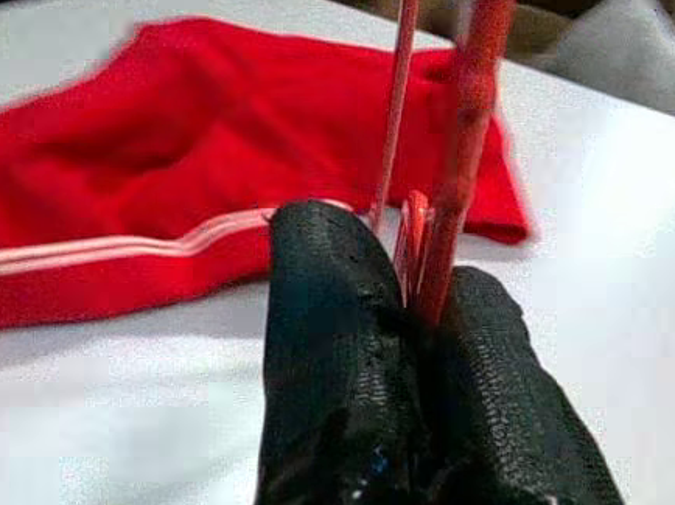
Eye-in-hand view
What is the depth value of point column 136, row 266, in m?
Close to 0.301 metres.
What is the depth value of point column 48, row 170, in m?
Close to 0.316 metres.
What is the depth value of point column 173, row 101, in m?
Close to 0.352 metres.
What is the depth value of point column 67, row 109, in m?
Close to 0.326 metres.
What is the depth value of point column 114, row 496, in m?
Close to 0.230 metres.
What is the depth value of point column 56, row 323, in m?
Close to 0.282 metres.
